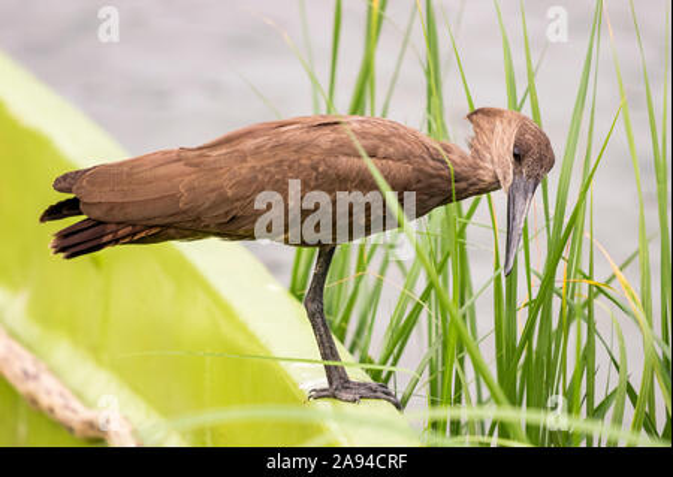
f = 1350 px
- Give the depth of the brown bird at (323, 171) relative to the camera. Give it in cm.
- Close to 127.2 centimetres.
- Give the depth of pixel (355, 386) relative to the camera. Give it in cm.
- Close to 138.4 centimetres.
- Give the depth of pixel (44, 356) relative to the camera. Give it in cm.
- Close to 152.7 centimetres.
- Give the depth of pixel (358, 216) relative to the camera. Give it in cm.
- Close to 128.5 centimetres.
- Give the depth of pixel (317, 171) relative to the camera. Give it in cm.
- Close to 127.1 centimetres.
